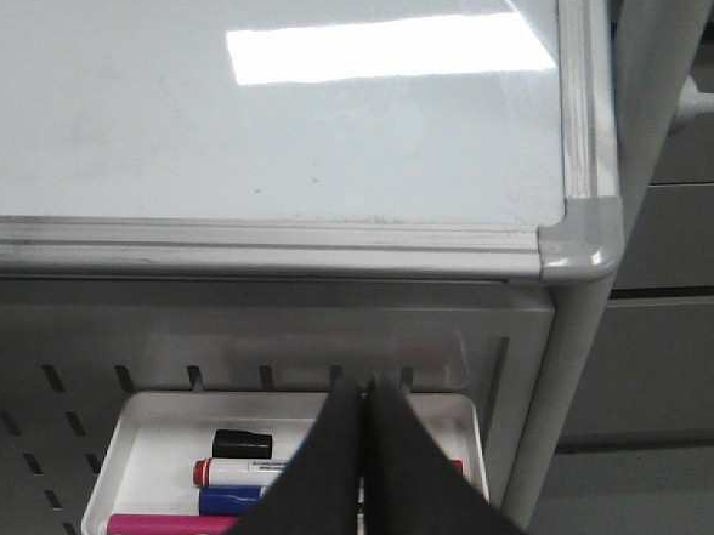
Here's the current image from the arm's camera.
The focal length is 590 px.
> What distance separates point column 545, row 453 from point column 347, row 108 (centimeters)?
Straight line: 25.6 centimeters.
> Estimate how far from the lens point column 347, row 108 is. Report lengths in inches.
Roughly 9.3 inches from the viewpoint.
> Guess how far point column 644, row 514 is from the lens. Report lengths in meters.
Around 1.084 meters.
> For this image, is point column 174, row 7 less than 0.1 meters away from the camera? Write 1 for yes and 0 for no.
0
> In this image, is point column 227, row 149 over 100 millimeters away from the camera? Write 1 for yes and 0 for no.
1
